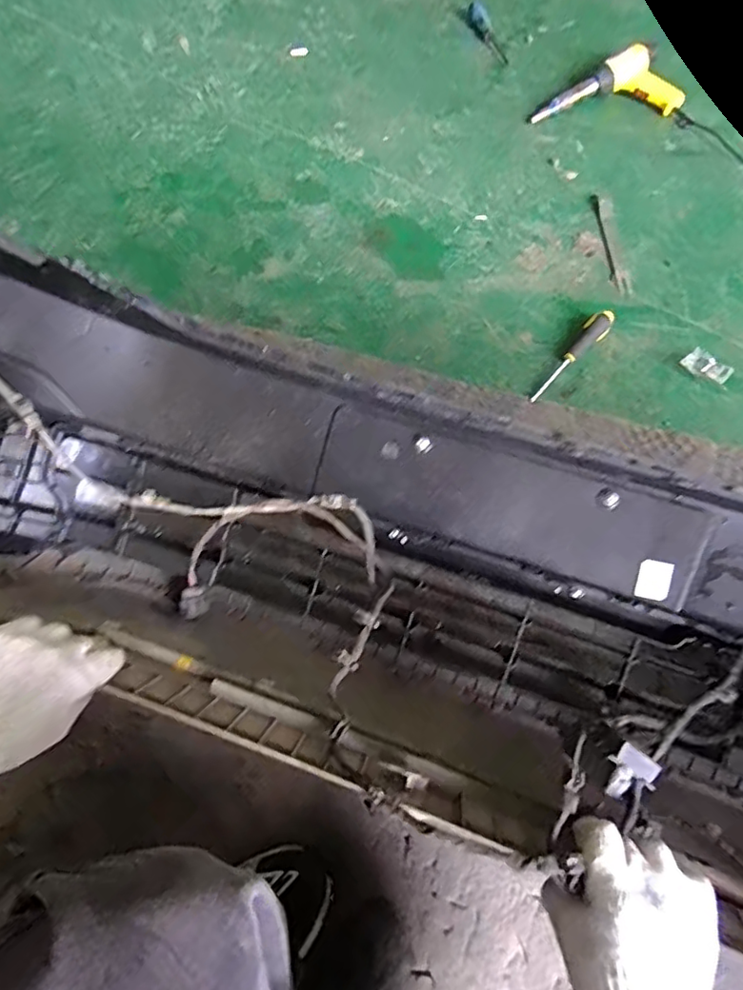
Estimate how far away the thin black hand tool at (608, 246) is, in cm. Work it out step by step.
Opposite edges: (596, 194), (621, 293)
Actual span across the view ≈ 18.5 cm
Span in the image = √((621 − 596)² + (293 − 194)²) = 102 px
Focal length ≈ 570 px
Distance from the camera = focal length × actual span / span in the image = 570 × 18.5 / 102 = 103.4 cm
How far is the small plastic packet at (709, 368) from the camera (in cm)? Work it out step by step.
Opposite edges: (686, 355), (727, 381)
Actual span across the view ≈ 7.8 cm
Span in the image = √((727 − 686)² + (381 − 355)²) = 49 px
Distance from the camera = focal length × actual span / span in the image = 570 × 7.8 / 49 = 90.7 cm
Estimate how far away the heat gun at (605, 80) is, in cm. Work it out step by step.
Opposite edges: (535, 109), (684, 102)
Actual span across the view ≈ 30.0 cm
Span in the image = √((684 − 535)² + (109 − 102)²) = 149 px
Distance from the camera = focal length × actual span / span in the image = 570 × 30.0 / 149 = 114.8 cm
